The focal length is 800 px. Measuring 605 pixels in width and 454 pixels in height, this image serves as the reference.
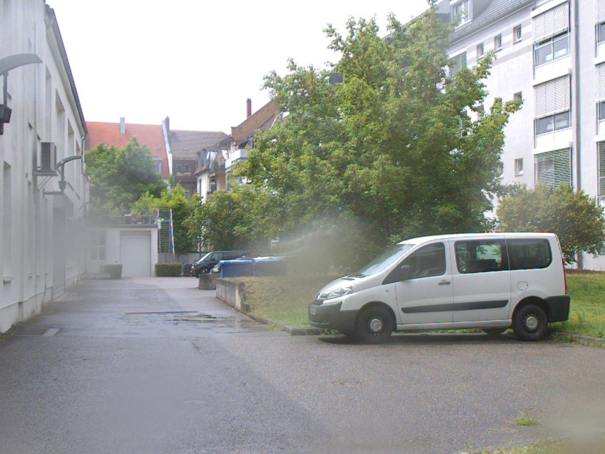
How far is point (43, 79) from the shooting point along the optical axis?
78.1 feet

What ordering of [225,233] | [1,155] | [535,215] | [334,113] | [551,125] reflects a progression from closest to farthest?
[1,155] < [334,113] < [535,215] < [551,125] < [225,233]

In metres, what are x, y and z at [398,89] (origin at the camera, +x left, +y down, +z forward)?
(-2.68, -3.64, 22.41)

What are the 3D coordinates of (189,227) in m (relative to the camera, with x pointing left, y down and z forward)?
(10.09, 0.04, 71.44)

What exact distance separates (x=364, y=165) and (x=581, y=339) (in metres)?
12.0

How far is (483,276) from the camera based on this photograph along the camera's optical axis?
14.8 metres

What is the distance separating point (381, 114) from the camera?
22833mm

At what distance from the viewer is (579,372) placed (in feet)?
31.8

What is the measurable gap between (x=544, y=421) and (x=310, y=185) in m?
15.6

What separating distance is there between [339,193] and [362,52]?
597 cm

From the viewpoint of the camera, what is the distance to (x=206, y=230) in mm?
71316

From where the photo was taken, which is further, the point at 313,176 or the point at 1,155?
the point at 313,176

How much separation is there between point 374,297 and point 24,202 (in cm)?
874

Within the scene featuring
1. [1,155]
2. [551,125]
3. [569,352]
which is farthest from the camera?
[551,125]

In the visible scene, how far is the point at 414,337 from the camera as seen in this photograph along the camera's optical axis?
14.6 metres

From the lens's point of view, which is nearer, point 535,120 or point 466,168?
point 466,168

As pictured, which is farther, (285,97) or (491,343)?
(285,97)

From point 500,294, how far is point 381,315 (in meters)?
2.29

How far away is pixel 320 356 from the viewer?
11859 mm

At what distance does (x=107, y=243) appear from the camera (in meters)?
63.9

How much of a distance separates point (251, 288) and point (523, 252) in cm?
938

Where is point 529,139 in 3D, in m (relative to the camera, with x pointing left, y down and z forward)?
(-10.70, -3.93, 38.04)

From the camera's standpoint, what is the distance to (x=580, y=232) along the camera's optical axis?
29.2m
